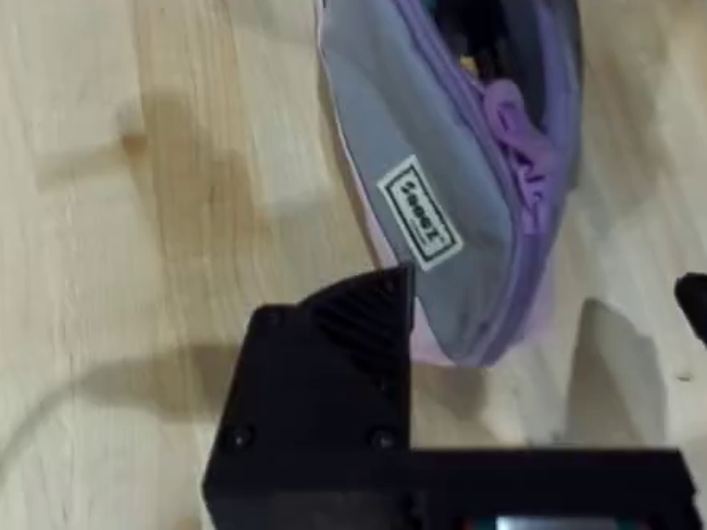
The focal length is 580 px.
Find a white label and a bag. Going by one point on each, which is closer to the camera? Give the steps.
White label: pixel (427, 228), depth ≈ 21.4 cm
Bag: pixel (459, 124), depth ≈ 18.7 cm
Compare the depths: 18.7 < 21.4
Closer: bag
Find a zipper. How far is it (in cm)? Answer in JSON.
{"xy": [491, 105], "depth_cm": 18.1}
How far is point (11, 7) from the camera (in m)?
0.27
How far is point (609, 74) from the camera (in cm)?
31.4
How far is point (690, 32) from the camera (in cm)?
33.0
